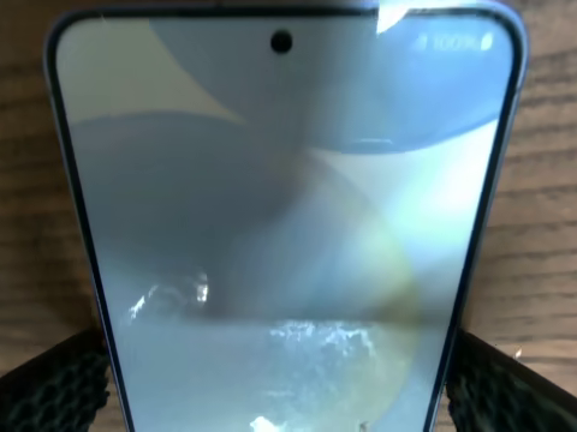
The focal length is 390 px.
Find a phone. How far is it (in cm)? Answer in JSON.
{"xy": [284, 132], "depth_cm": 6.3}
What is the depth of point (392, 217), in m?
0.070
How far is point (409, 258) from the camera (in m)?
0.073
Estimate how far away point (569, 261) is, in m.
0.085
